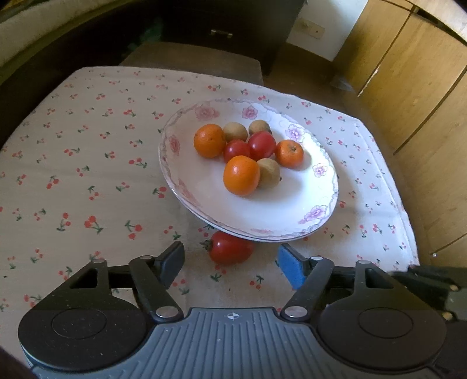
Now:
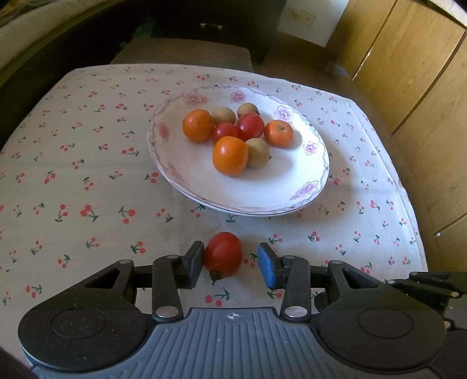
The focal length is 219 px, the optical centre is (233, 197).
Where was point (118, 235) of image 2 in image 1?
[124, 250]
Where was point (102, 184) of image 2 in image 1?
[107, 195]
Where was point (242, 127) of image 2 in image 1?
[254, 146]
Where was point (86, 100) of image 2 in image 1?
[94, 102]
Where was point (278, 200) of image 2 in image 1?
[287, 223]
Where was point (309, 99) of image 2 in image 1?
[318, 117]
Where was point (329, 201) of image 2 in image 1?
[335, 225]
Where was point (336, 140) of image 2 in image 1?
[343, 162]
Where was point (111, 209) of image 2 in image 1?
[117, 222]
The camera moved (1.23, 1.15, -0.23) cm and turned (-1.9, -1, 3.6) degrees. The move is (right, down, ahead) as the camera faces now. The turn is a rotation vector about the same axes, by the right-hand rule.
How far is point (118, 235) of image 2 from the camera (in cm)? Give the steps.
Same point in image 1: (124, 250)
Lens distortion: too large to triangulate
Depth ≈ 16.1 cm
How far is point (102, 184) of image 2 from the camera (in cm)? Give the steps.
Same point in image 1: (107, 195)
Lens distortion: too large to triangulate
Depth ≈ 17.8 cm
